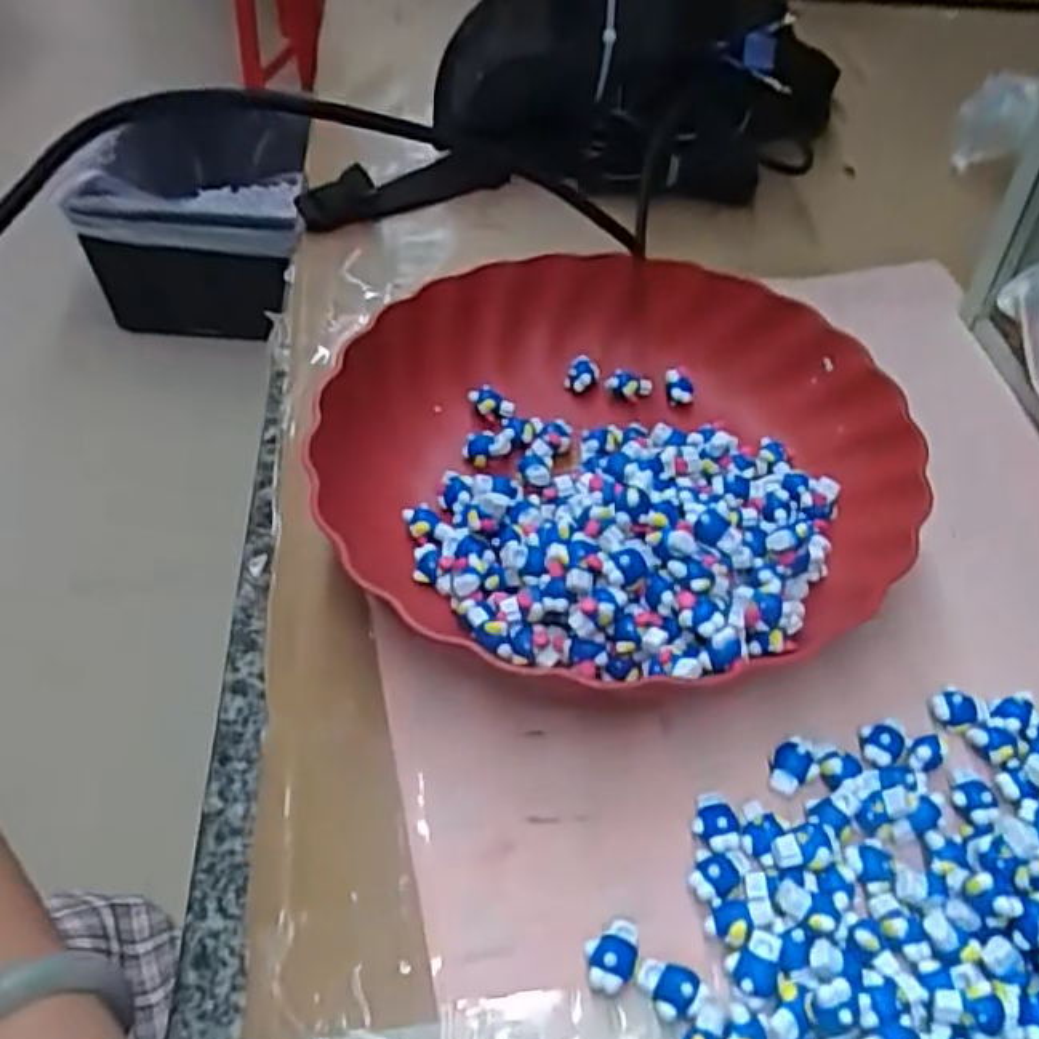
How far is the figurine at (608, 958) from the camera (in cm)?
27.9
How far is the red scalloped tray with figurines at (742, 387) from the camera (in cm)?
38.9
